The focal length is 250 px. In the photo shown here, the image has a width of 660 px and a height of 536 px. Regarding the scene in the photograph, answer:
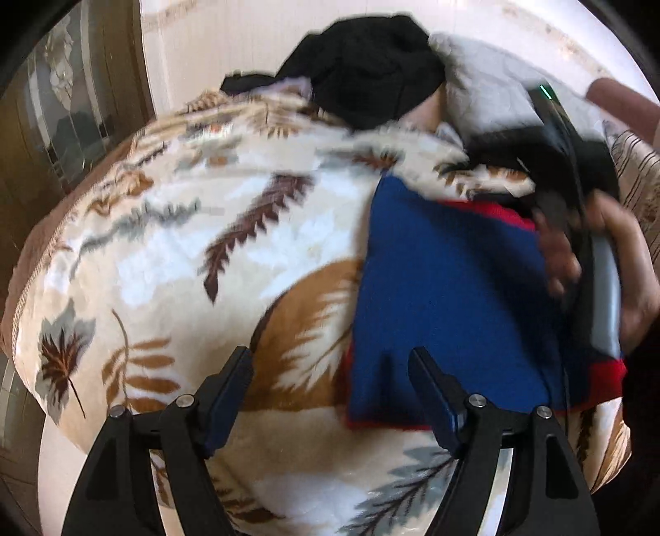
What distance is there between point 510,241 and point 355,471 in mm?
270

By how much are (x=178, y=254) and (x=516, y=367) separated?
30.8cm

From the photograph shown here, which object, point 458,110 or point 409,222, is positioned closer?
point 409,222

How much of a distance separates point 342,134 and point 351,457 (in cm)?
49.8

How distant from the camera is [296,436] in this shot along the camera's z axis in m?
0.13

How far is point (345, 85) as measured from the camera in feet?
1.42

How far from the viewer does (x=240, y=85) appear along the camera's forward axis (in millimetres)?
599

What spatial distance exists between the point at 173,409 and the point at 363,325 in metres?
0.11

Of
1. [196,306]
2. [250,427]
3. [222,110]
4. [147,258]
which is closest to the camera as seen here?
[250,427]

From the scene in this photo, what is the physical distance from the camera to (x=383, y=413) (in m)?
0.12

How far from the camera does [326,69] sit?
45.2 cm

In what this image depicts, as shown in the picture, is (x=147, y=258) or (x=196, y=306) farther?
(x=147, y=258)

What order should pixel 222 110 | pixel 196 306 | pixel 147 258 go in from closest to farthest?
pixel 196 306 < pixel 147 258 < pixel 222 110

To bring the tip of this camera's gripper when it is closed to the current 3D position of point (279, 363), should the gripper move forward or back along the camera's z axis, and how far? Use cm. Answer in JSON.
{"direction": "forward", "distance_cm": 2.8}

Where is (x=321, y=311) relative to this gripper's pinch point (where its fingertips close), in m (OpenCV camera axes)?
(-0.005, -0.015, 0.055)

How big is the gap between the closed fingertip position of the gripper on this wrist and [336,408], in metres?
0.04

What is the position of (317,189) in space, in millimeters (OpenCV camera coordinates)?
(-13, -113, 288)

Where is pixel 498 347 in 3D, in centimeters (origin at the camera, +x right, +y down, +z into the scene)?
(12.7, 4.7, 15.5)

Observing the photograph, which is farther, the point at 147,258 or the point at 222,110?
the point at 222,110

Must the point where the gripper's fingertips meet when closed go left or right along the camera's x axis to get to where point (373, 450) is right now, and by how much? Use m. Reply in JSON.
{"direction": "right", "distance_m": 0.027}

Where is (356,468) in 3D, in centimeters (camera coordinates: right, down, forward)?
(1.6, 10.9, 12.0)

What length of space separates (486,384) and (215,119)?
26.49 inches

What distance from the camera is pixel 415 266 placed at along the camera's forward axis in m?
0.18

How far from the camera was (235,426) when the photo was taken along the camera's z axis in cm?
13.1

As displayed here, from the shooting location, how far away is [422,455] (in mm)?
124

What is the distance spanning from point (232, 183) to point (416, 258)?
0.25 metres

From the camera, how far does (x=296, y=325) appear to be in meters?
0.18
